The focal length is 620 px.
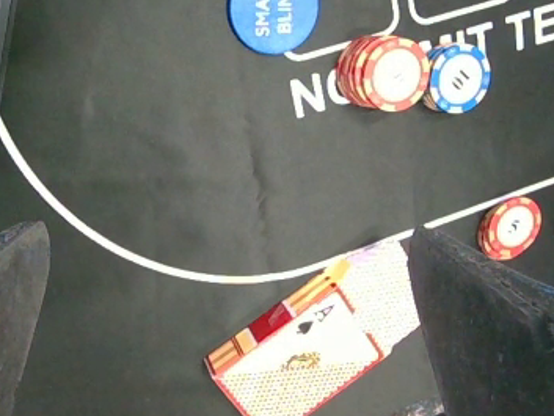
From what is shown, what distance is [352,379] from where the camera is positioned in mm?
392

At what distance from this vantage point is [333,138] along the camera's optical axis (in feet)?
1.170

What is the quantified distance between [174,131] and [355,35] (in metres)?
0.113

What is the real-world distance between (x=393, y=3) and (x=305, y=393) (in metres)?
0.235

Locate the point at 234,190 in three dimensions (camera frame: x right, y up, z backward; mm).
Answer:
(-24, 10, -346)

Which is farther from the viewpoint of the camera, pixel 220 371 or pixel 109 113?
pixel 220 371

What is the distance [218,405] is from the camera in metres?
0.391

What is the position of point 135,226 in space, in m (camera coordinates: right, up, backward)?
(-0.077, -0.010, -0.334)

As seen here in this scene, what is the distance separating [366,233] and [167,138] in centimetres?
13.9

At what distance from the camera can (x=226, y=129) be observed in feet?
1.091

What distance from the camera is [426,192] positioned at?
0.390m

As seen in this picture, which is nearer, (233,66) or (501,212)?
(233,66)

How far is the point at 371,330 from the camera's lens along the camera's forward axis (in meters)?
0.388

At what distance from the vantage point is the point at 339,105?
1.151ft

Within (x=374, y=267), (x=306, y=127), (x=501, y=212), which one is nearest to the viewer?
(x=306, y=127)

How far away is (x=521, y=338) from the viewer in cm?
9.8

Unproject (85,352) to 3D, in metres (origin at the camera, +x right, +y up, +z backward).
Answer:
(-0.109, -0.082, -0.349)

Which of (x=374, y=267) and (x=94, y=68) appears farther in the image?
(x=374, y=267)

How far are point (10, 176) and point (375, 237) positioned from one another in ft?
0.711

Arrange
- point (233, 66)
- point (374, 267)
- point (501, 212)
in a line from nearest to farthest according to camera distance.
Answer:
point (233, 66) → point (374, 267) → point (501, 212)

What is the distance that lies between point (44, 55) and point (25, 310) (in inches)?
7.55

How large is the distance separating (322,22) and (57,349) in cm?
23.3

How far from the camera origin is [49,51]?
28.8 cm
